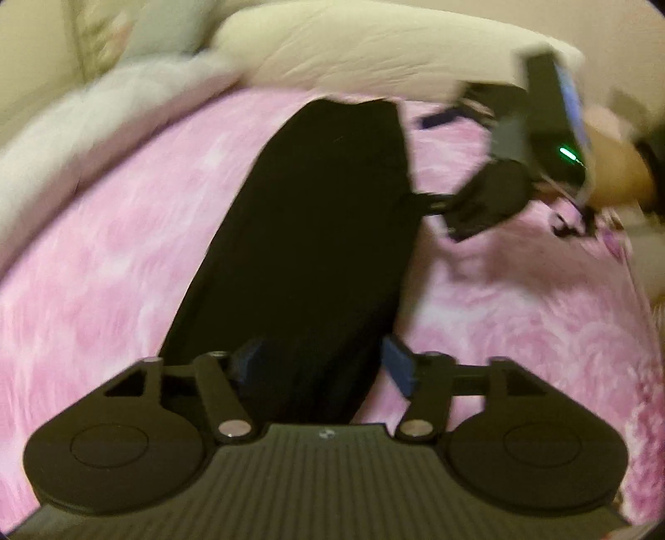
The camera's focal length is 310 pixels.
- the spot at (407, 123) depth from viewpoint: 57cm
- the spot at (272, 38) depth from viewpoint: 68cm
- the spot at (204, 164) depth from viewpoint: 49cm
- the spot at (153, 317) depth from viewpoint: 28cm
